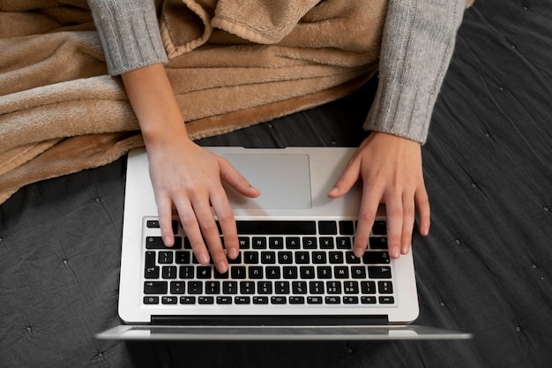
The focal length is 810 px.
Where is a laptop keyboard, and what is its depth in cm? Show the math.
Pixel: (273, 267)
Opposite edges: (145, 269), (390, 264)
Apparent size = sqrt((390 - 145)^2 + (269 - 264)^2) = 245 px
Real size ≈ 27.3 cm
Depth = focal length * real size / apparent size = 810 * 27.3 / 245 = 90.3 cm
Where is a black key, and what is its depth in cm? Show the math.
Pixel: (276, 227)
Opposite edges: (236, 227), (316, 228)
Apparent size = sqrt((316 - 236)^2 + (228 - 227)^2) = 80 px
Real size ≈ 9.0 cm
Depth = focal length * real size / apparent size = 810 * 9.0 / 80 = 91.1 cm
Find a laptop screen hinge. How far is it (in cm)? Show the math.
Pixel: (271, 320)
Opposite edges: (152, 320), (387, 320)
Apparent size = 387 - 152 = 235 px
Real size ≈ 25.6 cm
Depth = focal length * real size / apparent size = 810 * 25.6 / 235 = 88.2 cm
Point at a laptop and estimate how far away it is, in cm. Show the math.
Pixel: (269, 260)
Opposite edges: (123, 255), (412, 268)
Apparent size = sqrt((412 - 123)^2 + (268 - 255)^2) = 289 px
Real size ≈ 32.1 cm
Depth = focal length * real size / apparent size = 810 * 32.1 / 289 = 90.0 cm
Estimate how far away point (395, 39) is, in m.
0.971
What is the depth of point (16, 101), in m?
0.936
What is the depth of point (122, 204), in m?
0.951
